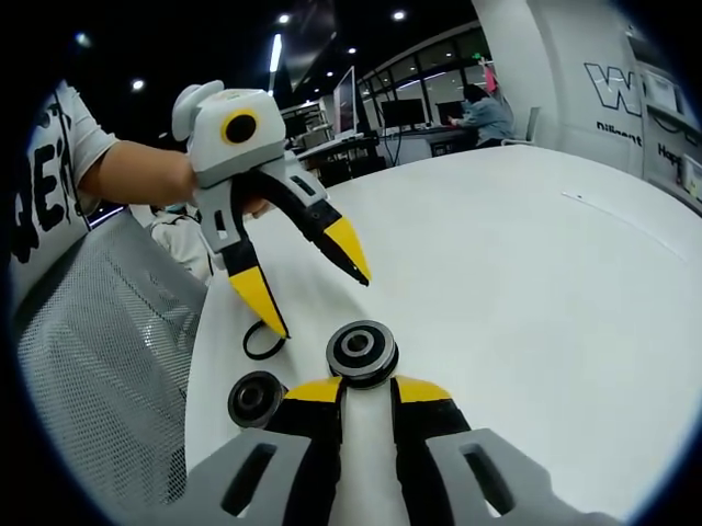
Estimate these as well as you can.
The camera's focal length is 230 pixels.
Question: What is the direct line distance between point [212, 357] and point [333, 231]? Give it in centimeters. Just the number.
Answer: 15.8

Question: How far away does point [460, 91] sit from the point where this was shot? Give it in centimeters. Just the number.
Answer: 249.9

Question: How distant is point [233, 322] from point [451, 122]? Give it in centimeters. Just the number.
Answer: 235.0

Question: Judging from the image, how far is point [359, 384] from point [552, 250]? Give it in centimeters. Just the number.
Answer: 21.7

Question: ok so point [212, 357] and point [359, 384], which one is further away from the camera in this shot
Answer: point [212, 357]

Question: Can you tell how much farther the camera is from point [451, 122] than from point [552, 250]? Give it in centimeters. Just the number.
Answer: 159.4

